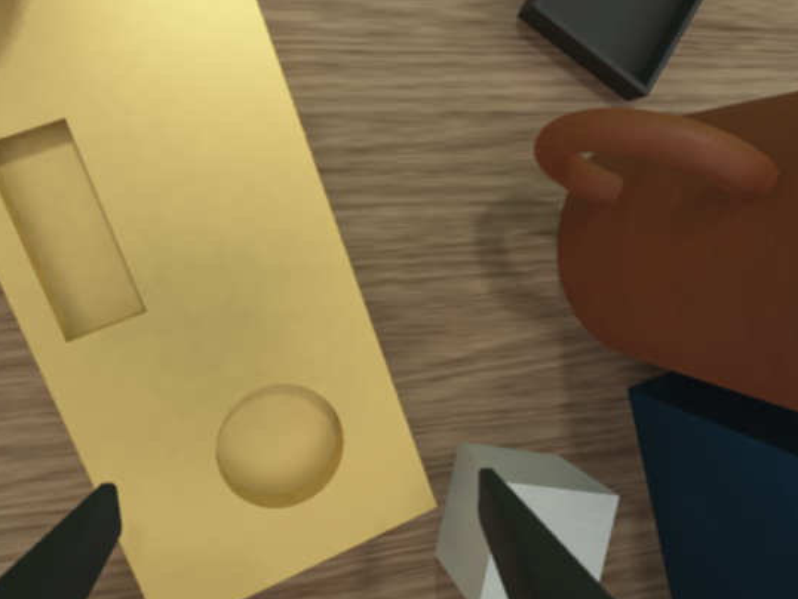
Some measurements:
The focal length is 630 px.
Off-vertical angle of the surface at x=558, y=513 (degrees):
90
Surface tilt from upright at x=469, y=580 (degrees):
0
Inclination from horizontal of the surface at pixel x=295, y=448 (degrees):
0
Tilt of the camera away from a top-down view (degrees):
20
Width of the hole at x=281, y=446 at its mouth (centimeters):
3.7
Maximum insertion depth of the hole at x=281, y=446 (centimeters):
1.0
